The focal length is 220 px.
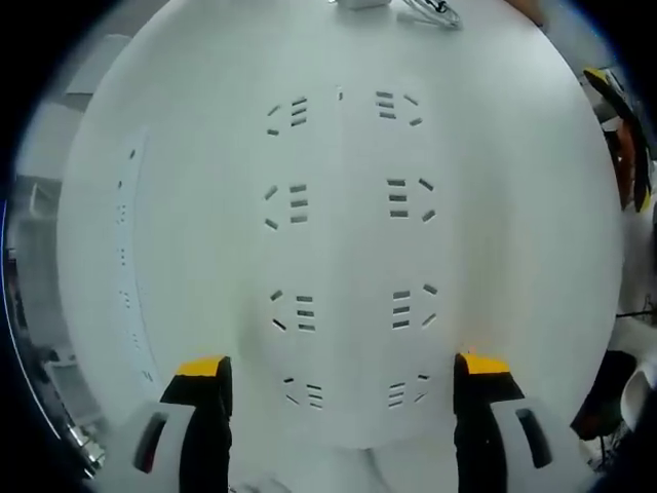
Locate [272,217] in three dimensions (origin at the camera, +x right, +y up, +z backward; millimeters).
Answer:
(-34, 21, -107)

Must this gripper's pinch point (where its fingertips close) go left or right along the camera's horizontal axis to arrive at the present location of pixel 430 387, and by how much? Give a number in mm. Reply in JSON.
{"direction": "right", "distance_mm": 61}

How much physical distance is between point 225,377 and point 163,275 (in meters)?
0.098

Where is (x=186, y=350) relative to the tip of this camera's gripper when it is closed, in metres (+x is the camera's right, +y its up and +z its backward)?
(-0.114, -0.020, -0.001)

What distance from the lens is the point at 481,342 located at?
0.357 ft

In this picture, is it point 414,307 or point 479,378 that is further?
point 414,307

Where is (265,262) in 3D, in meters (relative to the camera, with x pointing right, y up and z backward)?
(-0.038, -0.002, -0.109)

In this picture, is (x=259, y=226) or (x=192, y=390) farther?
(x=259, y=226)

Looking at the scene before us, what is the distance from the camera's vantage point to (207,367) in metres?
0.079

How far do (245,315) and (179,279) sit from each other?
0.196 ft

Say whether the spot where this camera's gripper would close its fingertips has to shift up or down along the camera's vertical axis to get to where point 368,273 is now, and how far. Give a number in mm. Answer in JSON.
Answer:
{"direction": "up", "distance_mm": 43}

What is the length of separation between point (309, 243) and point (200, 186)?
8.7 centimetres

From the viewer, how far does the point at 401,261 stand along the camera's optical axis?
0.333ft

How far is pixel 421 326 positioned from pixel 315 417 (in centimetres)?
9.4

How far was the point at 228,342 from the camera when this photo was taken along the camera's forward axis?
0.397 feet

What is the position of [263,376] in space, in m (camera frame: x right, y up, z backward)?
(-0.049, -0.077, -0.121)

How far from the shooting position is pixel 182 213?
0.118m

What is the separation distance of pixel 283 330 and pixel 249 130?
0.120 m

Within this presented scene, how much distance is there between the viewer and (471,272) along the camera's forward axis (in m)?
0.107

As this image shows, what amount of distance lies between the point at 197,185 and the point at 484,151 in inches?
7.24

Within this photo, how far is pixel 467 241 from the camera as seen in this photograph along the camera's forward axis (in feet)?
0.347

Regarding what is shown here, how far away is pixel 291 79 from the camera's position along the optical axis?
10.2 cm

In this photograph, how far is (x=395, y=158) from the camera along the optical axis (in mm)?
99

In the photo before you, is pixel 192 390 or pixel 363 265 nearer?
pixel 192 390

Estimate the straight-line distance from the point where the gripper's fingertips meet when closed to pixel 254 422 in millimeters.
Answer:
101
